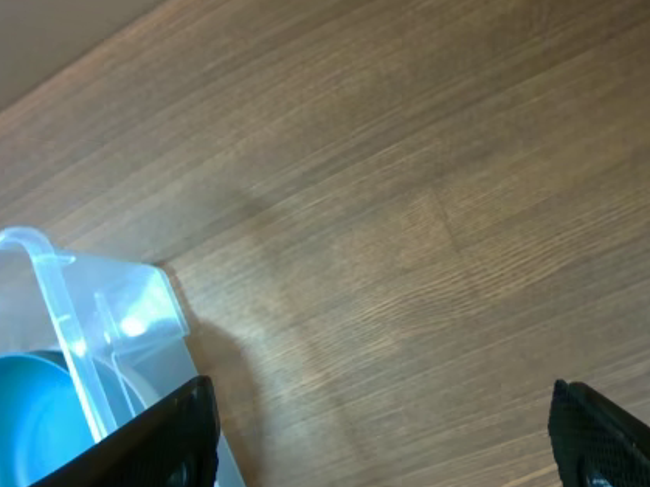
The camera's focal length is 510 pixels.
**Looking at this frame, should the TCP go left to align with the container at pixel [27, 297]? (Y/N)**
Y.

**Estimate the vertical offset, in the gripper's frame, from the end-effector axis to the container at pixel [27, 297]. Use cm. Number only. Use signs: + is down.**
14.6

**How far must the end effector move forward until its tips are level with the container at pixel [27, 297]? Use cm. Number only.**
25.2

